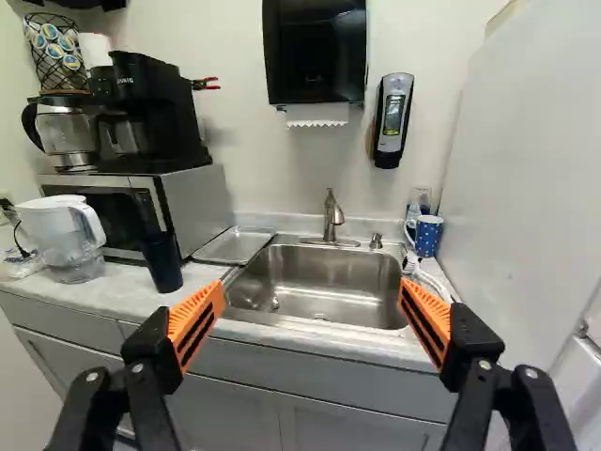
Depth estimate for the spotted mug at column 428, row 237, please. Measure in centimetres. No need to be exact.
about 80 centimetres
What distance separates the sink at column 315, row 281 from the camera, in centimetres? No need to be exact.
about 98 centimetres
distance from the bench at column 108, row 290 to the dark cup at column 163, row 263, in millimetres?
about 232 millimetres
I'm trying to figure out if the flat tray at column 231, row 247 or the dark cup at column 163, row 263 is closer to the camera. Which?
the dark cup
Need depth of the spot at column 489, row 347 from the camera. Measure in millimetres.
about 108 millimetres
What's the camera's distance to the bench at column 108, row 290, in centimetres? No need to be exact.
about 68 centimetres
